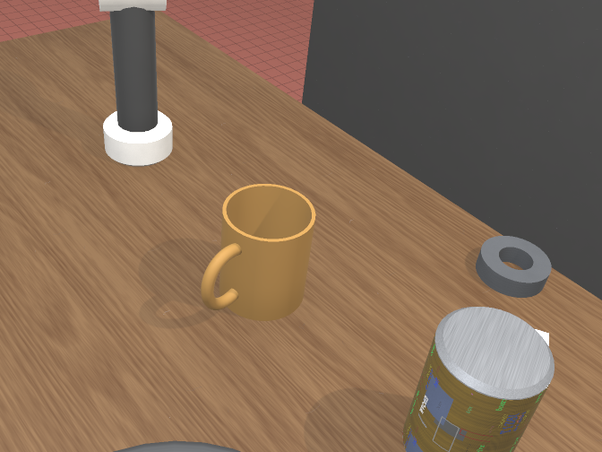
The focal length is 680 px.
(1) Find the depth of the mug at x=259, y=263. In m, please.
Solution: 0.526
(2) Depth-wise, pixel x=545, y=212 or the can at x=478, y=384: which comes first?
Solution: can at x=478, y=384
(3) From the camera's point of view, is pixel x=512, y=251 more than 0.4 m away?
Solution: yep
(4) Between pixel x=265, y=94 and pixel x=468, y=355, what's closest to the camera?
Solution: pixel x=468, y=355
